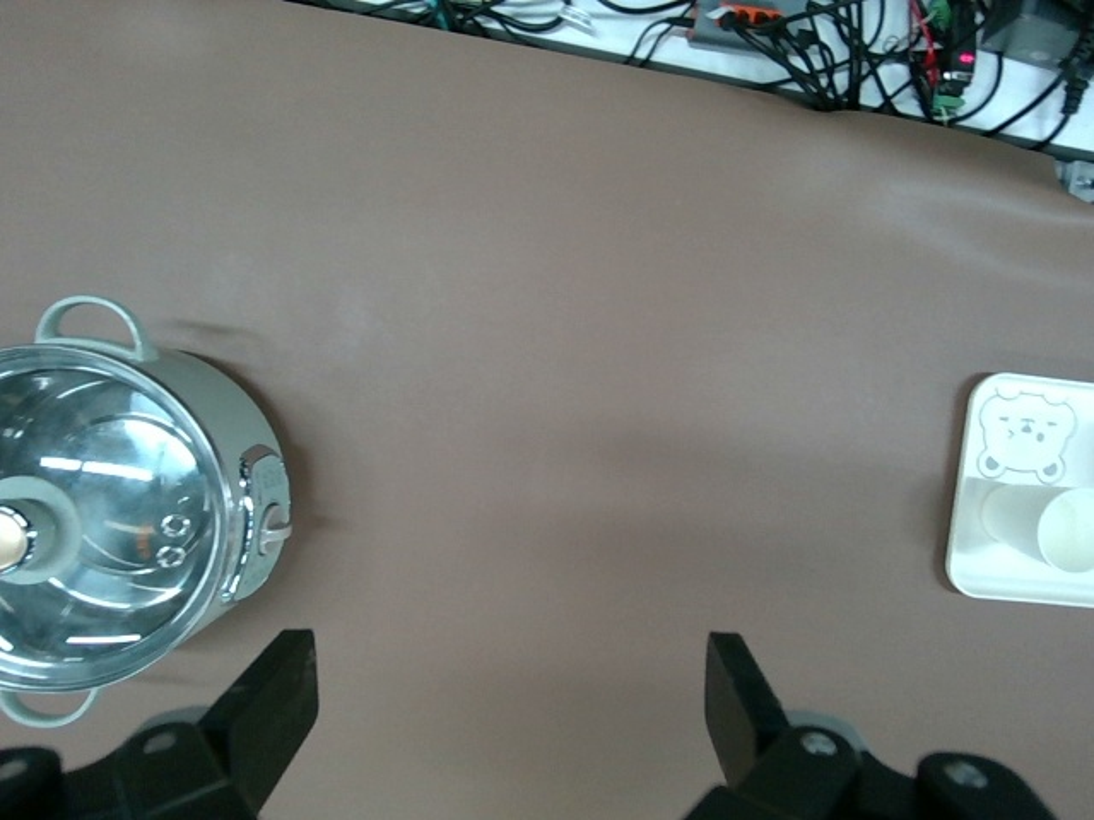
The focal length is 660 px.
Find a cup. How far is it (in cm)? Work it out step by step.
Pixel: (1046, 521)
Edges: (1037, 487), (1037, 557)
Size in the image = 557 - 487 = 70 px
Physical size ≈ 6.3 cm
Depth = focal length * physical size / size in the image = 660 * 6.3 / 70 = 59.4 cm
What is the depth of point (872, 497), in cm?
64.0
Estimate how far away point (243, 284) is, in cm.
58.2
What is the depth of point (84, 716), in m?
0.592
